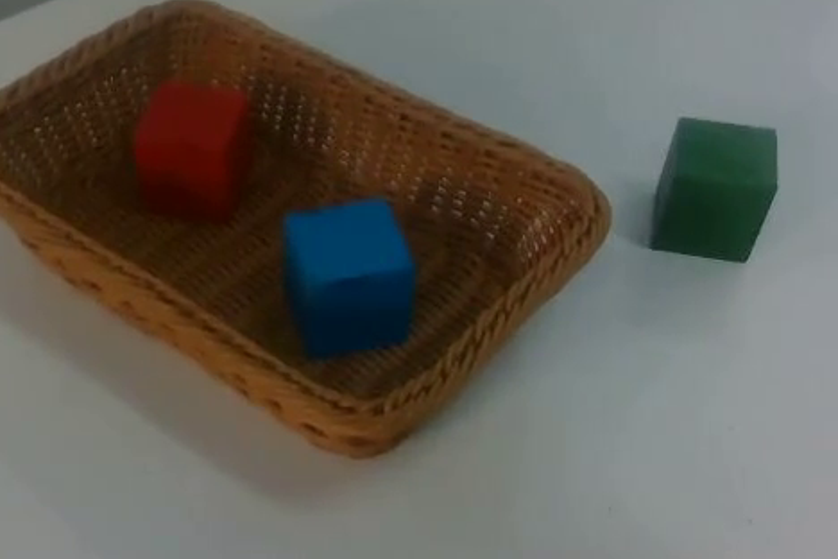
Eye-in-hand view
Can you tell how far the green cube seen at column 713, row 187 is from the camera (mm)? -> 544 mm from the camera.
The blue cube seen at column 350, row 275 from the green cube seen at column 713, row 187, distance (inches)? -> ~7.8 in
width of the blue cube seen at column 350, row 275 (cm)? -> That'd be about 6.2 cm.
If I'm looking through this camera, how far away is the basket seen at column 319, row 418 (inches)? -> About 17.3 in from the camera.
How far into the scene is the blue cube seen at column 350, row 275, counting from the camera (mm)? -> 486 mm.
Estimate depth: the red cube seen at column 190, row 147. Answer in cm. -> The camera is 54.8 cm from the red cube seen at column 190, row 147.
